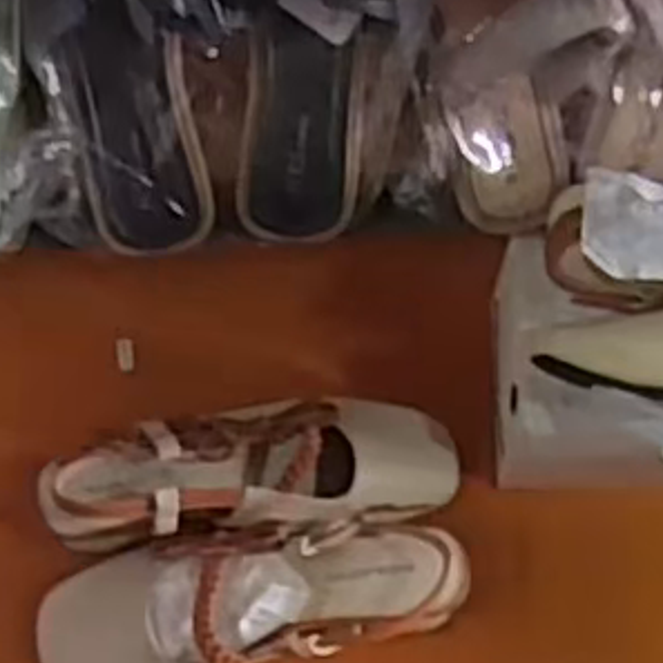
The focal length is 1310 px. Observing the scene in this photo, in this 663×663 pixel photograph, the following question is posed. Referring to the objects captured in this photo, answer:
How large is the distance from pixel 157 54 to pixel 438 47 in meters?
0.145

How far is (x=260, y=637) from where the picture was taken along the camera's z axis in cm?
68.3

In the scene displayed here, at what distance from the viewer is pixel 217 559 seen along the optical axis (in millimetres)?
706

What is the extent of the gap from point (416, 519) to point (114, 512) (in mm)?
167

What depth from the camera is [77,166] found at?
26.91 inches

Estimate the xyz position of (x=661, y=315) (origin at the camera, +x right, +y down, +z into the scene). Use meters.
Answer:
(0.163, -0.007, 0.655)

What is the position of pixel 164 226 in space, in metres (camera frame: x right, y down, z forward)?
(-0.090, -0.056, 0.706)

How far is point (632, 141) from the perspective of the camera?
70.1 cm

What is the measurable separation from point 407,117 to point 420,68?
0.027 metres

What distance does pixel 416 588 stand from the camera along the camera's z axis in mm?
705

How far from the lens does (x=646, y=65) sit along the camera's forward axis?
2.222 feet

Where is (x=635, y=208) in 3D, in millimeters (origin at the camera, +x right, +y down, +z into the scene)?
(145, -58, 637)

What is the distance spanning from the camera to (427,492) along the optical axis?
0.748m

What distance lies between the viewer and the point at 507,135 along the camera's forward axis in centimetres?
69.7

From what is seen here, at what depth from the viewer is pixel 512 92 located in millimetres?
692
